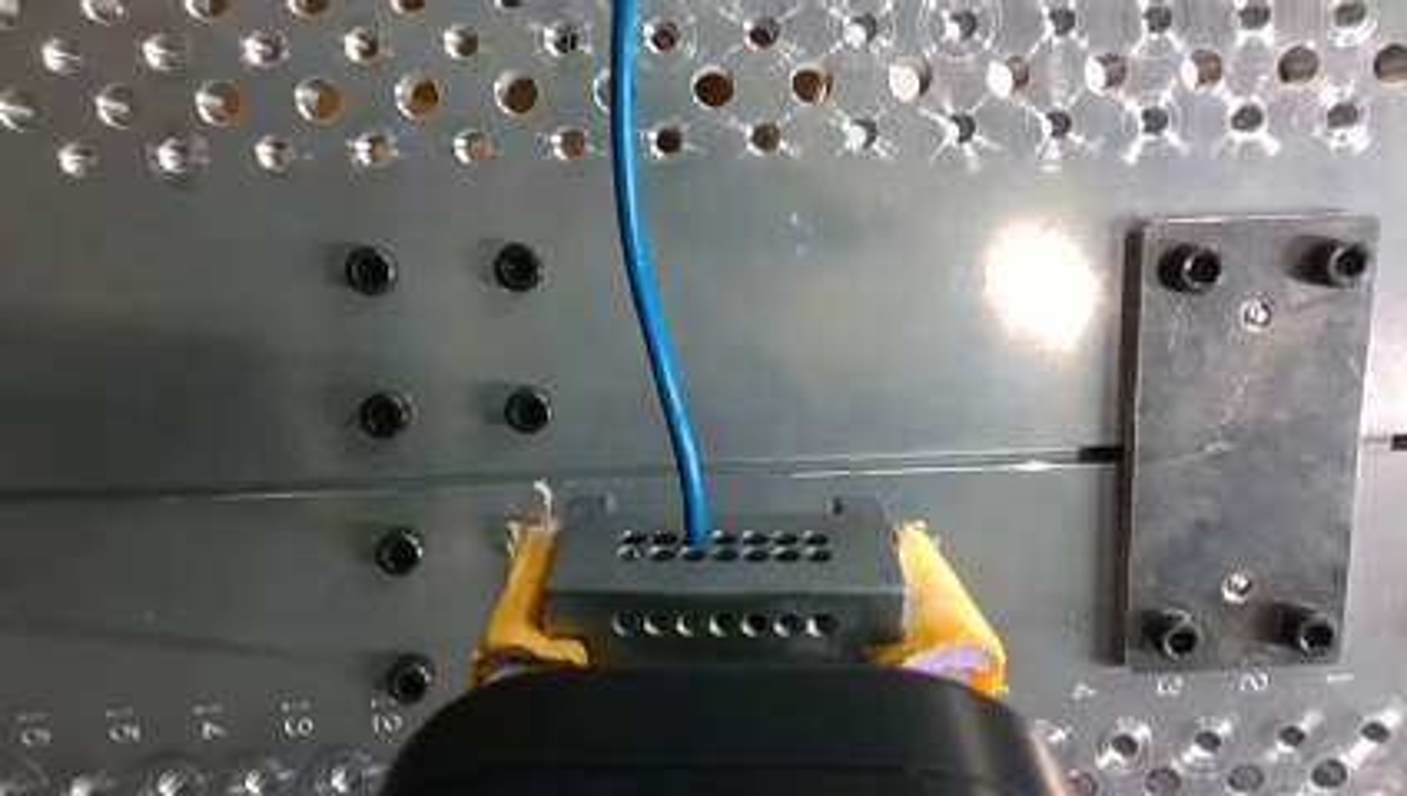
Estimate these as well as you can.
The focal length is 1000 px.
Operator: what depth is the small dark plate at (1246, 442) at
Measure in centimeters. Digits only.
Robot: 21.7
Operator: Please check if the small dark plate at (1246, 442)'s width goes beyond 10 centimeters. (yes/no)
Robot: no
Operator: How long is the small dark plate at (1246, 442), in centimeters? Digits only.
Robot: 9.9
